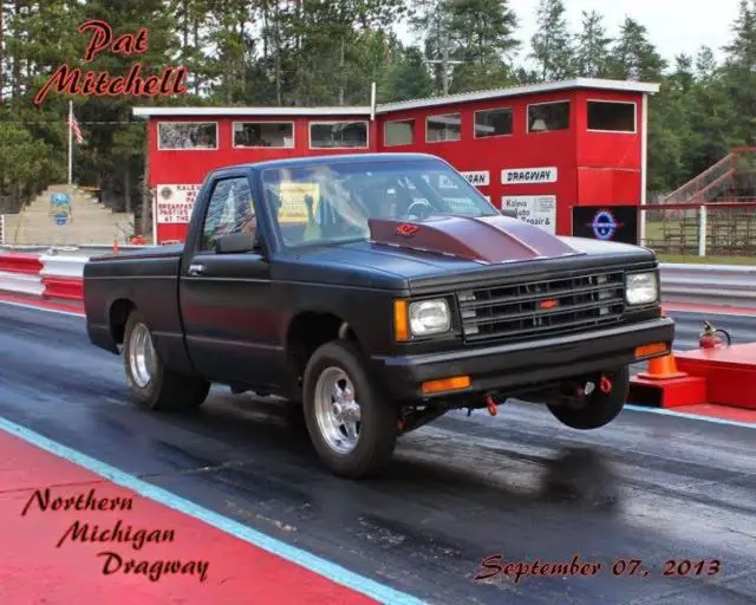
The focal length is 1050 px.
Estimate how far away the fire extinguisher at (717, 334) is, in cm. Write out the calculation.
Opposite edges: (699, 336), (731, 336)
True span ≈ 26.6 cm
Apparent span = 731 − 699 = 32 px
Depth = focal length × true span / apparent span = 1050 × 26.6 / 32 = 872.8 cm
